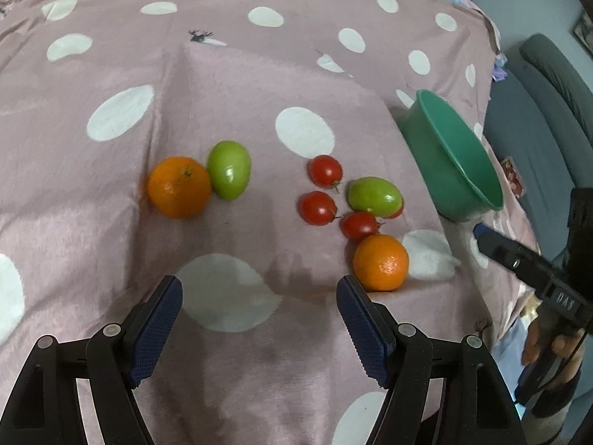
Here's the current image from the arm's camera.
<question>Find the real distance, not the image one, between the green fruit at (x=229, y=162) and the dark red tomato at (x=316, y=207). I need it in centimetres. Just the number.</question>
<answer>7.6</answer>
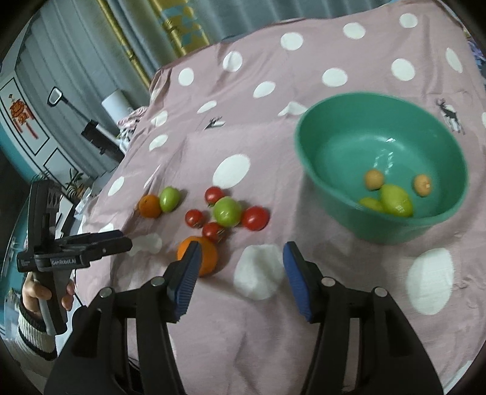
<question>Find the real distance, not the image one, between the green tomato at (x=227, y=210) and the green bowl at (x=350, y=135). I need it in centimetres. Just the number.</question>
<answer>21.2</answer>
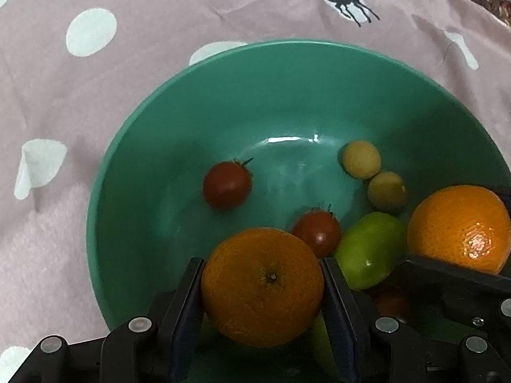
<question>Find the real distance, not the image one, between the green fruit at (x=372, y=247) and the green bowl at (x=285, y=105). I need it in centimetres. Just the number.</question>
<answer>10.9</answer>
